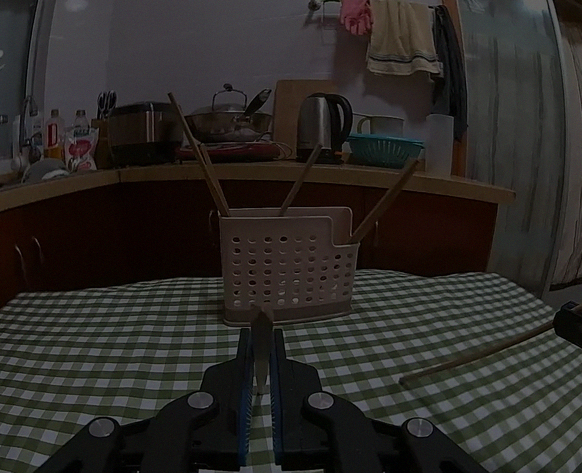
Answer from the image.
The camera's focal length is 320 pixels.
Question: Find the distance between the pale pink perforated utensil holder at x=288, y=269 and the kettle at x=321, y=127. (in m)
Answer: ~0.663 m.

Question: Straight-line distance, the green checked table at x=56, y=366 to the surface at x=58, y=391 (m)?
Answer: ~0.047 m.

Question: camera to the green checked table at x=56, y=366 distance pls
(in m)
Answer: ~0.268 m.

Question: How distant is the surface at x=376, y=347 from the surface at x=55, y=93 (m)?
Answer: ~1.565 m.

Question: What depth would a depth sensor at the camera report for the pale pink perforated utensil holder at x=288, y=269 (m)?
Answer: ~0.396 m.

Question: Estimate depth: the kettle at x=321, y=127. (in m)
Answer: ~0.934 m.

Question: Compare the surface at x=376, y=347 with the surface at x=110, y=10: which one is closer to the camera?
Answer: The surface at x=376, y=347.

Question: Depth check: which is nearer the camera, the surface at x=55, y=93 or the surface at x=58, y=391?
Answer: The surface at x=58, y=391.

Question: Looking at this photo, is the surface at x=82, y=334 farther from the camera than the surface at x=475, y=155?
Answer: No.

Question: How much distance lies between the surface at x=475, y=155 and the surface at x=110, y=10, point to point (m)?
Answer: ~2.109 m.

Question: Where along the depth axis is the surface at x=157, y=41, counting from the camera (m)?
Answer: ~1.277 m.

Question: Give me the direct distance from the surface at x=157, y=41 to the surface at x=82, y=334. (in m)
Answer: ~1.510 m.

